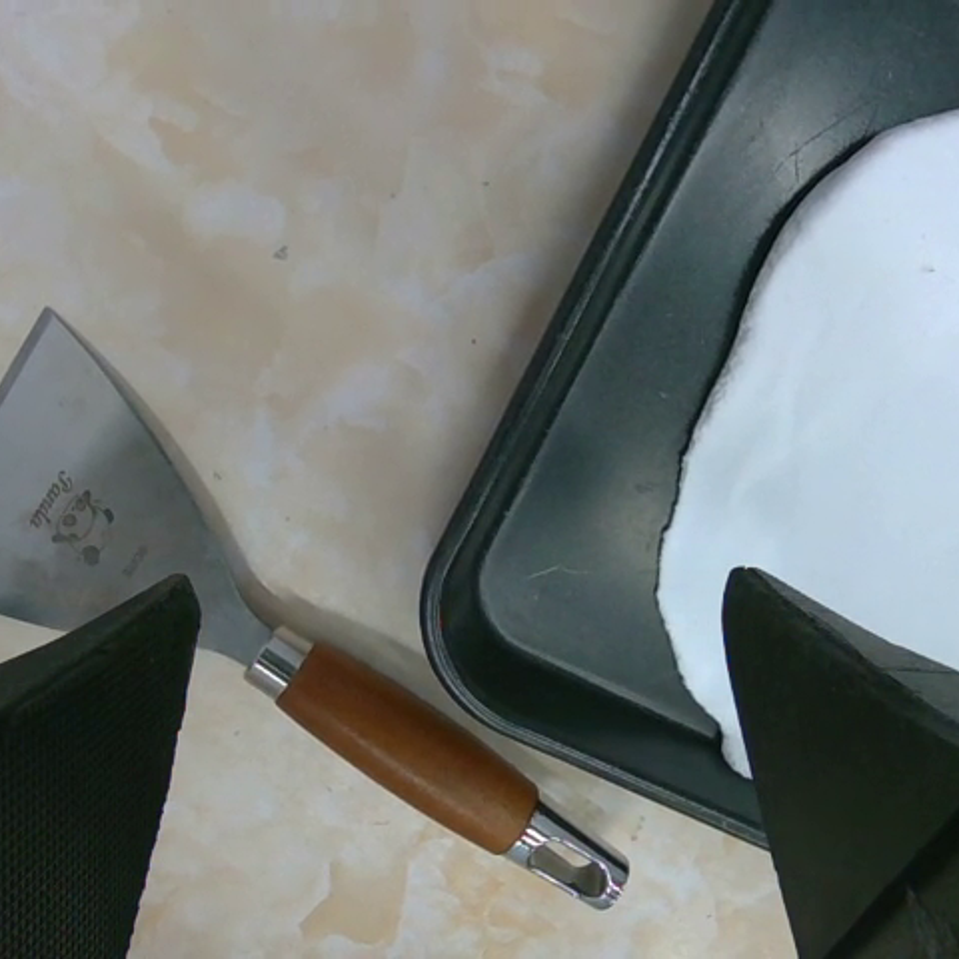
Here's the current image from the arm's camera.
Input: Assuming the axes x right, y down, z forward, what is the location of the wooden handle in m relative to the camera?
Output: -0.014, 0.073, 0.234
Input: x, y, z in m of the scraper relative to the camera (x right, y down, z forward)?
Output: -0.114, 0.013, 0.242
